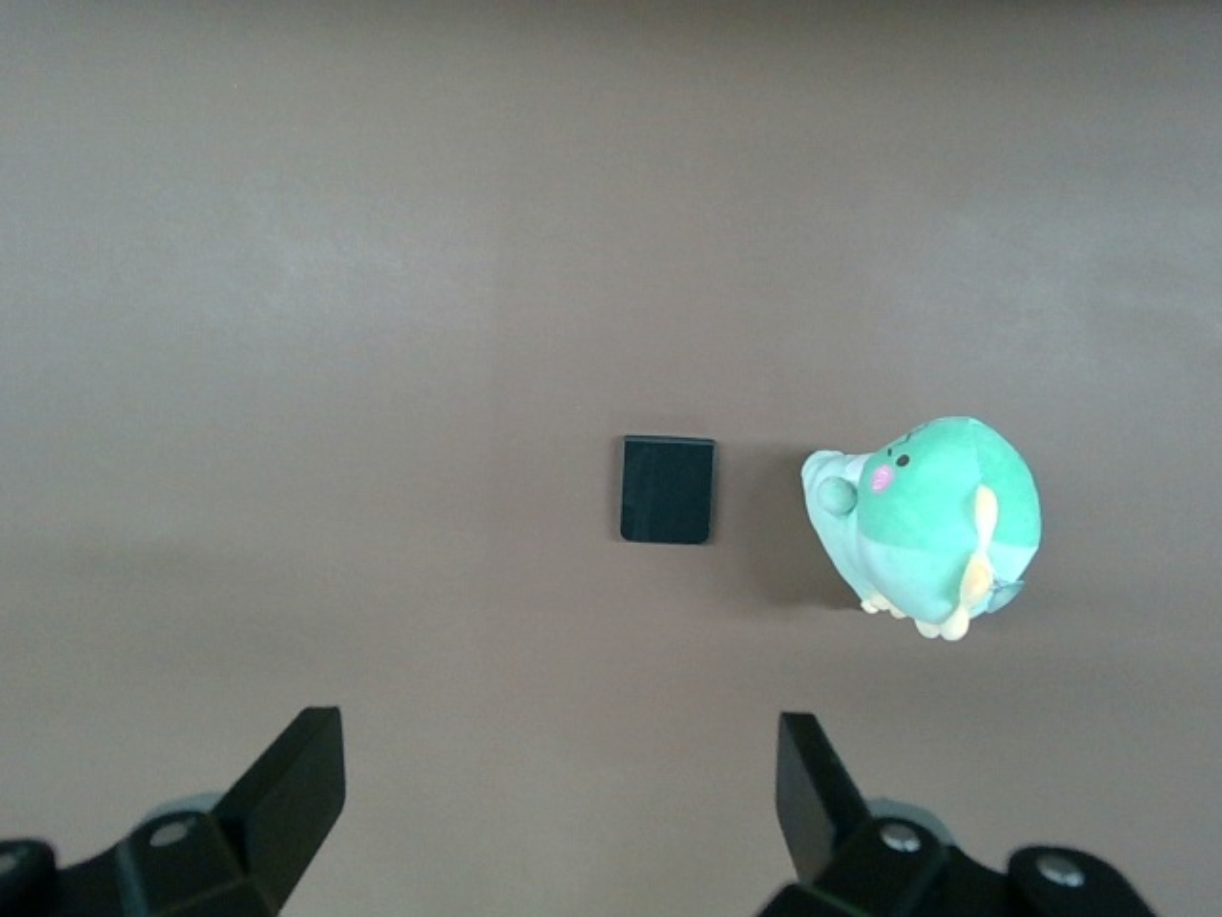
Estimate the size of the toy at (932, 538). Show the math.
Physical span ≈ 12.3 cm
Opposite edges: (905, 436), (959, 639)
Apparent span = √((959 − 905)² + (639 − 436)²) = 210 px
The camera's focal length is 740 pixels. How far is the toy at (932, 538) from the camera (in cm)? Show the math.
Depth = focal length × physical span / apparent span = 740 × 12.3 / 210 = 43.3 cm
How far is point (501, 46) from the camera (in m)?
0.57
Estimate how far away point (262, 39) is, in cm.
57.6
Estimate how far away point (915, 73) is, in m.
0.56
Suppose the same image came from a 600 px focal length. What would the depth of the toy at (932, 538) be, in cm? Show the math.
Depth = focal length × physical span / apparent span = 600 × 12.3 / 210 = 35.1 cm
